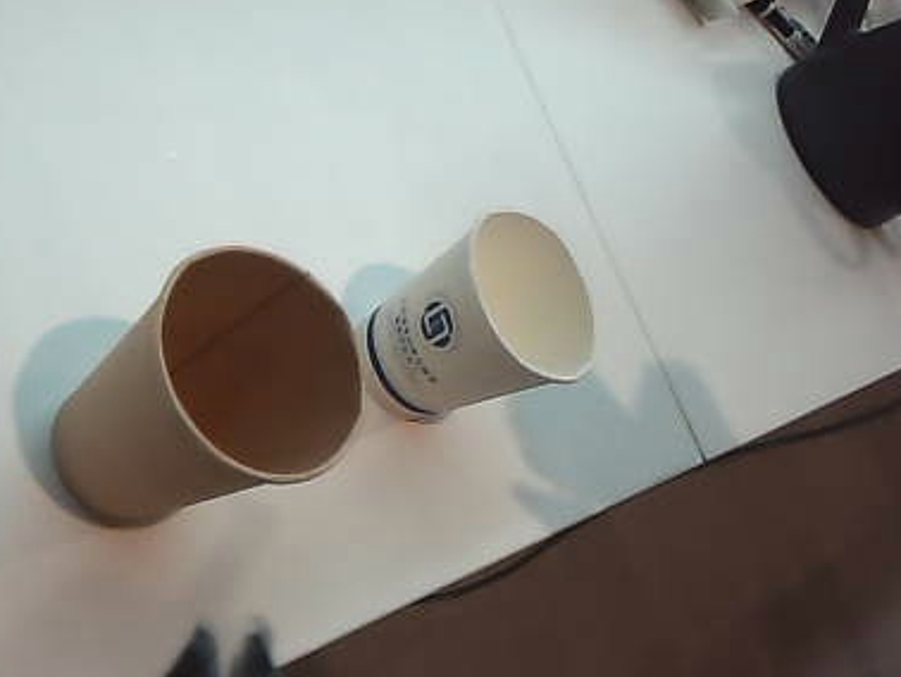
1. I'm curious how wide the tan cup near (x=215, y=382) is. Measure in cm.
6.6
2. Work out how far the tan cup near (x=215, y=382) is from the camera's viewpoint. Measure in cm.
38.0
3. Guess the length of the tan cup near (x=215, y=382). Measure in cm.
11.0
